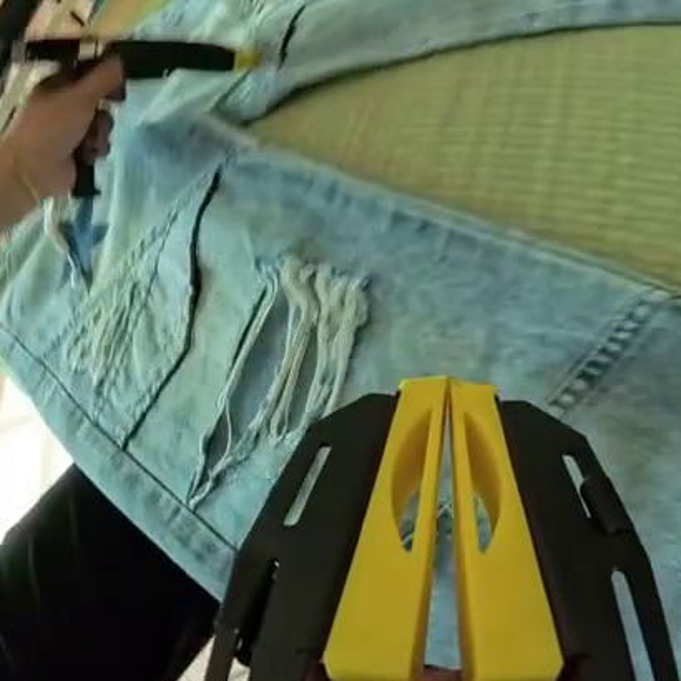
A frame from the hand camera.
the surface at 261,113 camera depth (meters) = 0.259
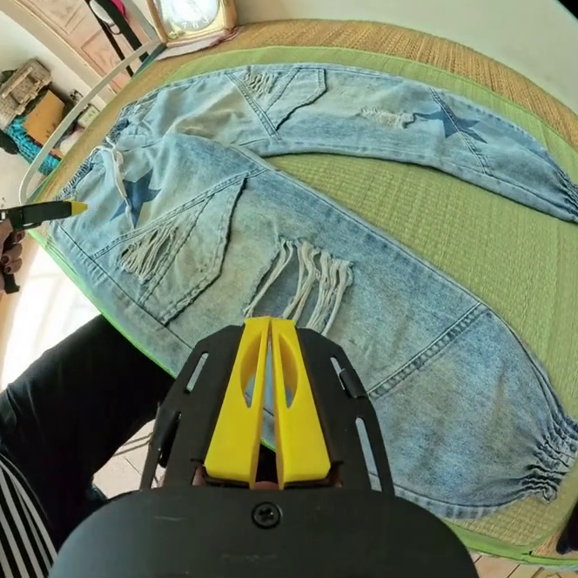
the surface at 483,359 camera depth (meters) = 0.142
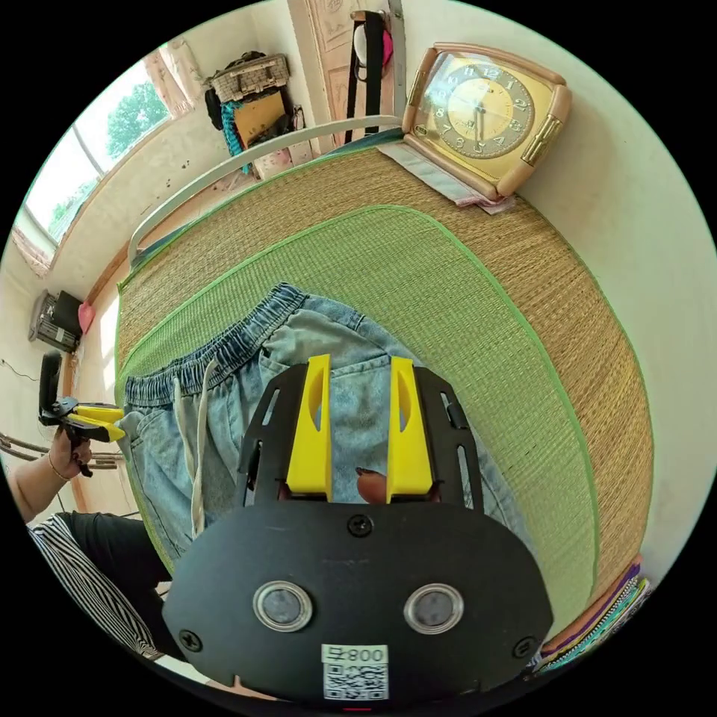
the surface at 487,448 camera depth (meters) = 0.142
